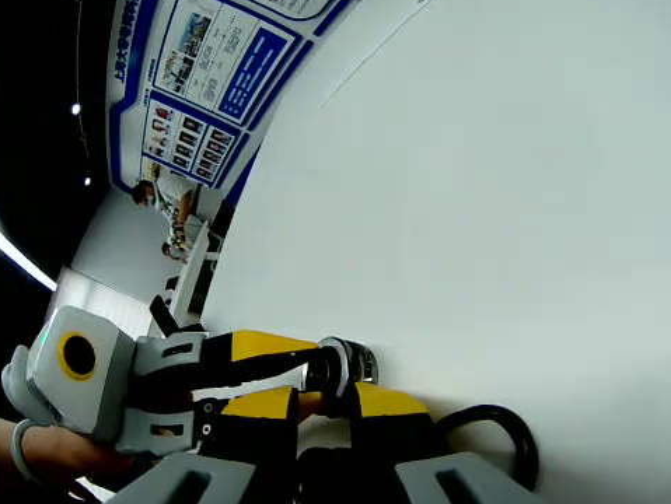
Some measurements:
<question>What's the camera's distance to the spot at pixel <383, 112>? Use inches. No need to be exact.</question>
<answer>The camera is 10 inches from the spot at pixel <383, 112>.</answer>
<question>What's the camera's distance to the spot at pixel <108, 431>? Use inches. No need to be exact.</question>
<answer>The camera is 4 inches from the spot at pixel <108, 431>.</answer>
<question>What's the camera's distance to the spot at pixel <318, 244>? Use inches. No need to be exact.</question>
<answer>The camera is 10 inches from the spot at pixel <318, 244>.</answer>
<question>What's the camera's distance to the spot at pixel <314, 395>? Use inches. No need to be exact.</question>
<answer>The camera is 5 inches from the spot at pixel <314, 395>.</answer>
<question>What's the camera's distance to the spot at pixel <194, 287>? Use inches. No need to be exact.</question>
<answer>The camera is 76 inches from the spot at pixel <194, 287>.</answer>
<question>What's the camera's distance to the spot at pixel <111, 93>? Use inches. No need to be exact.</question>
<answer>The camera is 83 inches from the spot at pixel <111, 93>.</answer>
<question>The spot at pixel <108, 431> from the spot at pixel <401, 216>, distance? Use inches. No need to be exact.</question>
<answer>About 8 inches.</answer>
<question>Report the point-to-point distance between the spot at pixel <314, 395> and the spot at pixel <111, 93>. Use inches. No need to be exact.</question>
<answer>roughly 138 inches</answer>
